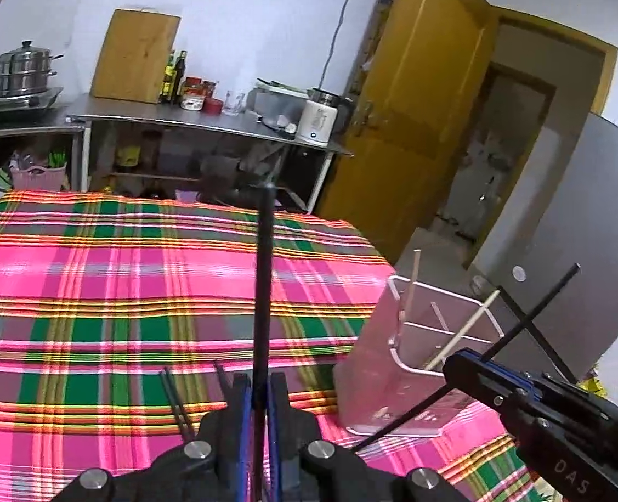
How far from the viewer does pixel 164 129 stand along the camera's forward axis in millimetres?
1369

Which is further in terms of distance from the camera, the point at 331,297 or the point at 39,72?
the point at 39,72

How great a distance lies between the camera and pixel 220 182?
1543 millimetres

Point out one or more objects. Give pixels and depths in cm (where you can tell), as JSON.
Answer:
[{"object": "pink divided utensil holder", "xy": [377, 374], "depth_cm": 29.7}, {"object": "black chopstick", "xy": [263, 292]}, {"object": "yellow door", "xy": [421, 116], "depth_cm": 167.8}, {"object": "steamer pot", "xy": [23, 69], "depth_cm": 75.8}]

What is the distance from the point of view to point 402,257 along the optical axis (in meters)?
2.587

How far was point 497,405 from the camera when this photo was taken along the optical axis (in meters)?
0.139

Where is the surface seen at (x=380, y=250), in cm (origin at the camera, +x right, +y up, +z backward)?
(46.6, 1.0, -217.8)

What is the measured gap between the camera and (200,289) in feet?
1.343

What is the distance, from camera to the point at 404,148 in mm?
1763

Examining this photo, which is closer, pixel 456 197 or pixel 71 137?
pixel 71 137

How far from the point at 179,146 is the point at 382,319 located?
1422mm

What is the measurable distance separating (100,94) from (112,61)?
16.6cm

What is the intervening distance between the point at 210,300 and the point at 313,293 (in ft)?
0.538

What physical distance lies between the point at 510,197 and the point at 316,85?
6.679 ft

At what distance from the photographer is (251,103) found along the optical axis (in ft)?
5.140

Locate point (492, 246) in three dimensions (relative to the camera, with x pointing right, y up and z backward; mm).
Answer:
(1713, 96, -2813)

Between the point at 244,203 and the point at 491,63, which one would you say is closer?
the point at 244,203

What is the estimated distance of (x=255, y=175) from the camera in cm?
168.3
